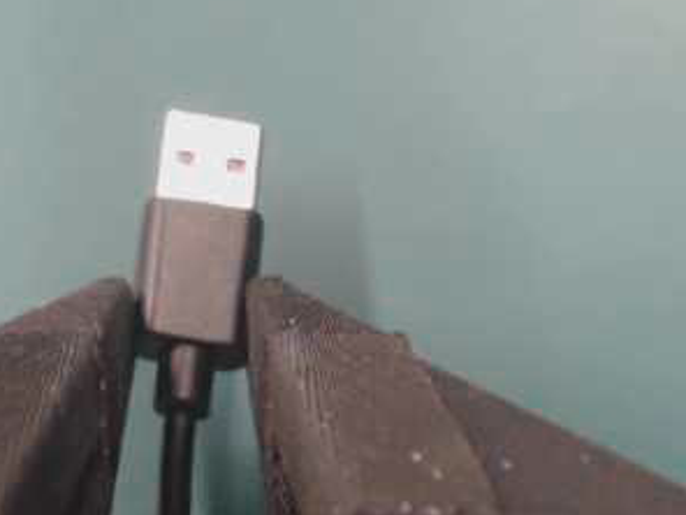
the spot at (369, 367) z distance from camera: 0.121 metres.
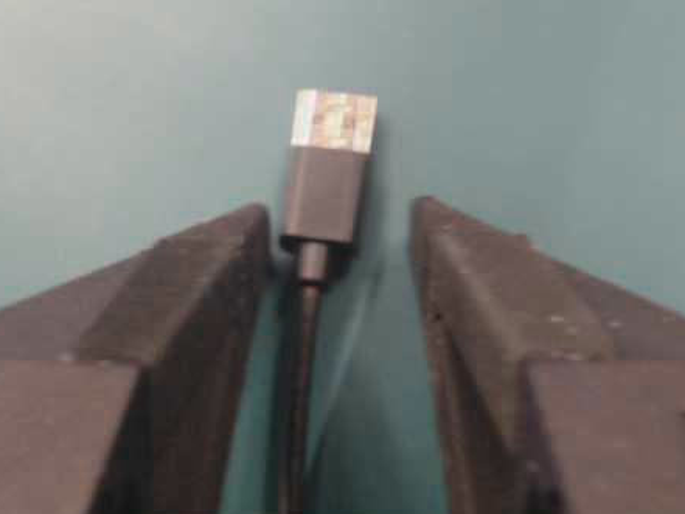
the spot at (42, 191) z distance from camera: 0.156 metres.
